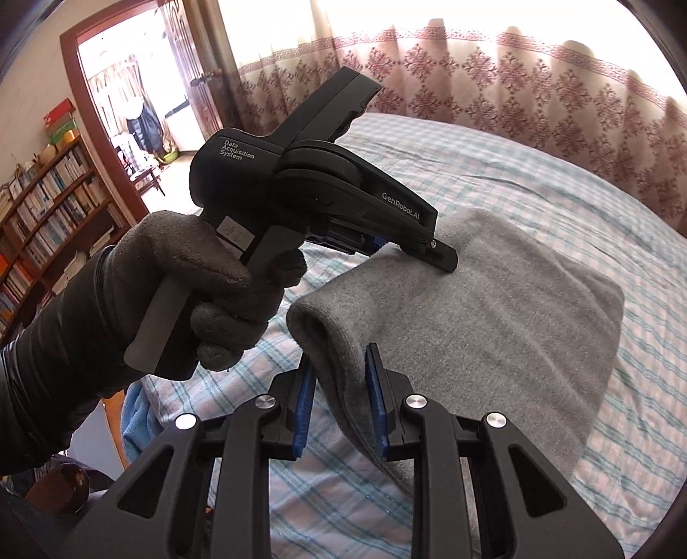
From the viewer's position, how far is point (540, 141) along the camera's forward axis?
21.03 inches

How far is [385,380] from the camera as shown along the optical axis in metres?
0.085

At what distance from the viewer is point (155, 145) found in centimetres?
351.9

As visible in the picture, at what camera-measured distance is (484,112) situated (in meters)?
0.609

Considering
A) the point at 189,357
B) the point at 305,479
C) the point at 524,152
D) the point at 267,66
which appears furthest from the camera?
the point at 267,66

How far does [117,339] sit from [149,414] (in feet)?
0.856

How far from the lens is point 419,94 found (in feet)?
2.354

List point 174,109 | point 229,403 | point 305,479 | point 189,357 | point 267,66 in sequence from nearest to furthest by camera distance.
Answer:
point 189,357 → point 305,479 → point 229,403 → point 267,66 → point 174,109

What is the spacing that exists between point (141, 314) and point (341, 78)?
0.172 m

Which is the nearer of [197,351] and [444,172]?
[197,351]

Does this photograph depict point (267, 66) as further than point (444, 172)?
Yes

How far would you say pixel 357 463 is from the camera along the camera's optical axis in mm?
173

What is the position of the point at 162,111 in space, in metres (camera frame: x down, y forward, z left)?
(-3.273, 3.366, 3.385)

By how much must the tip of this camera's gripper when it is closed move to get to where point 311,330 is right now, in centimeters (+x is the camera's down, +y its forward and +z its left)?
(-1.7, -2.1, 1.3)

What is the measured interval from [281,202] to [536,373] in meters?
0.174

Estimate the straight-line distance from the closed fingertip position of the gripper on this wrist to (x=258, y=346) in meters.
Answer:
0.161

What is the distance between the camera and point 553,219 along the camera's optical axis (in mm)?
321

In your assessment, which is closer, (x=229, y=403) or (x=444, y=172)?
(x=229, y=403)

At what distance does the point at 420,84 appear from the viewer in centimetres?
68.8

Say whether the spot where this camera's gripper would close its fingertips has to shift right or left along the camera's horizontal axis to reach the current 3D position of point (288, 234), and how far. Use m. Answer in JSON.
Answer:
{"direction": "left", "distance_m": 0.028}

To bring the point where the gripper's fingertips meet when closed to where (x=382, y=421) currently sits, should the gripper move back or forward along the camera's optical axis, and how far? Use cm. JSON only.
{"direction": "back", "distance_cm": 6.1}

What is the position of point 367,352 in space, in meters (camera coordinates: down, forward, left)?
(0.028, 0.106, -0.011)

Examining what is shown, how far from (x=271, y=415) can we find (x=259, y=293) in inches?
2.72

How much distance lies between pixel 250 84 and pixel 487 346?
1.667m

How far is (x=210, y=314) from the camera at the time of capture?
0.114m

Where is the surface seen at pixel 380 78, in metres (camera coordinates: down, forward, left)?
(-0.770, 0.769, -0.148)
